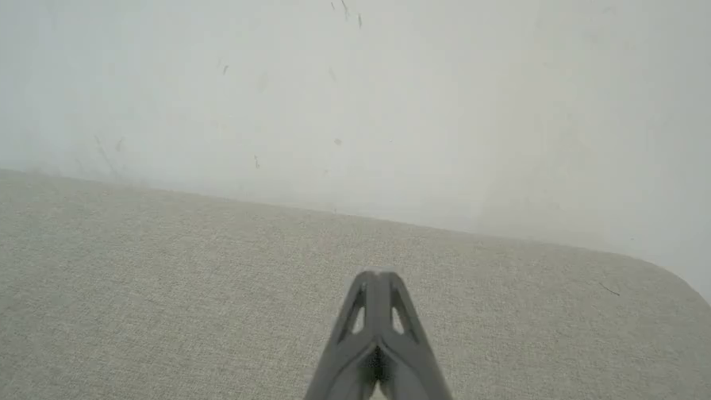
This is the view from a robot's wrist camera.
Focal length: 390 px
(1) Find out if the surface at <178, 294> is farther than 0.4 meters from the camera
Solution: no
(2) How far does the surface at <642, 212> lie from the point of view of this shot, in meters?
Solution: approximately 0.503 meters
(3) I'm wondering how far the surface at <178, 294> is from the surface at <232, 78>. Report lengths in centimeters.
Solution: approximately 33.2 centimeters
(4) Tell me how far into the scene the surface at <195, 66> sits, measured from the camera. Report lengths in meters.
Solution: approximately 0.545 meters
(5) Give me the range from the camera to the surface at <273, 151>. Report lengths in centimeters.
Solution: approximately 58.4 centimeters
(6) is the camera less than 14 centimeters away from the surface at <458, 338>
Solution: no
